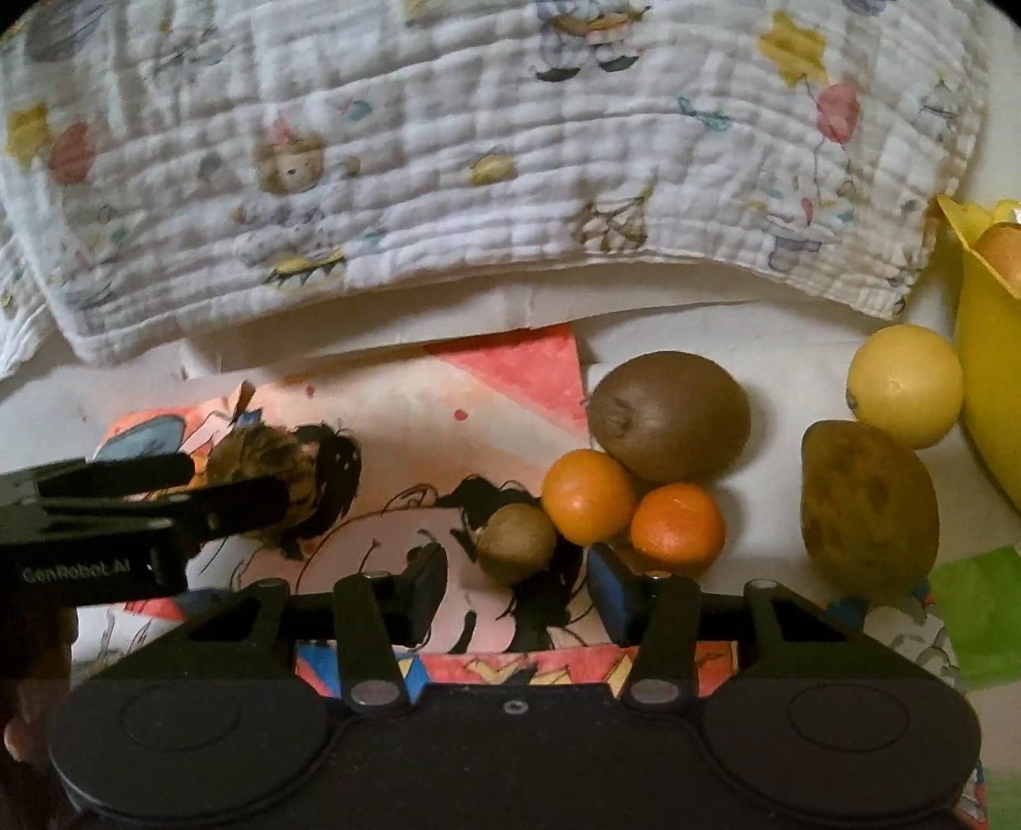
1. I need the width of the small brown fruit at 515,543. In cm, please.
About 2.9 cm across.
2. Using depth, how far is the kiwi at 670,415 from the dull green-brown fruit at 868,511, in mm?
Approximately 75 mm.
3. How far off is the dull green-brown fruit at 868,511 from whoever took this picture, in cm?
The depth is 11.3 cm.
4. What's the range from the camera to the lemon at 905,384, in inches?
Around 5.9 in.
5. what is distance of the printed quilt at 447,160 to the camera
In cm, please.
15.4 cm from the camera.
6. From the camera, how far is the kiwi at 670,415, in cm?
The kiwi at 670,415 sits about 15.8 cm away.
